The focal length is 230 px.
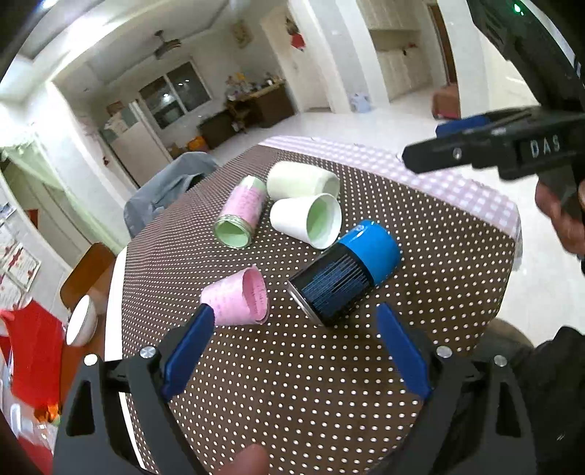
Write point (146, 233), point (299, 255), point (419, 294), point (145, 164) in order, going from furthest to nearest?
point (145, 164)
point (146, 233)
point (299, 255)
point (419, 294)

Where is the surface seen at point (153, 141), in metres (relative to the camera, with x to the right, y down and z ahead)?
(-2.245, -1.642, 2.803)

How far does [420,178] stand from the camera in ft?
1.084

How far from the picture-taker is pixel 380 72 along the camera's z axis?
2.385 metres

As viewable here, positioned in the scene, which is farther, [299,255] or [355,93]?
[355,93]

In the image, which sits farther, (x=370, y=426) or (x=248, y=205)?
(x=248, y=205)

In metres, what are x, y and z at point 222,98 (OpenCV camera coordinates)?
(-1.567, -3.216, 4.009)

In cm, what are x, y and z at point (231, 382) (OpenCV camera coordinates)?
(-7.3, 16.2, 22.1)

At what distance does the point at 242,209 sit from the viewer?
1.171 feet

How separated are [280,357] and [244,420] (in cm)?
8.6

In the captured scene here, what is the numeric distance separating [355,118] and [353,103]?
38.2 cm

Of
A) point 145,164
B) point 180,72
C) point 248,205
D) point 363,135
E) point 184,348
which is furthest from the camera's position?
point 180,72

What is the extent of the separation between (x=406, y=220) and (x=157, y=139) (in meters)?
3.848

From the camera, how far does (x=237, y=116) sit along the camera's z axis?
3.785 meters

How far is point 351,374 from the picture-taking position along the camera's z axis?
0.187m

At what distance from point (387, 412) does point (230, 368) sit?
0.182 meters

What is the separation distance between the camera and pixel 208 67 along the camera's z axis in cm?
345.6

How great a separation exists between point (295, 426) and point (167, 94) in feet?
17.309

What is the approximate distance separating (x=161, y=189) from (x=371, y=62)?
324.4cm

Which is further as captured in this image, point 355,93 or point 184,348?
point 355,93

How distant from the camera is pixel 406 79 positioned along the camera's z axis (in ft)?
8.986

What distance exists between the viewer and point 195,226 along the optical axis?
0.507 metres

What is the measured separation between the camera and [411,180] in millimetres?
337
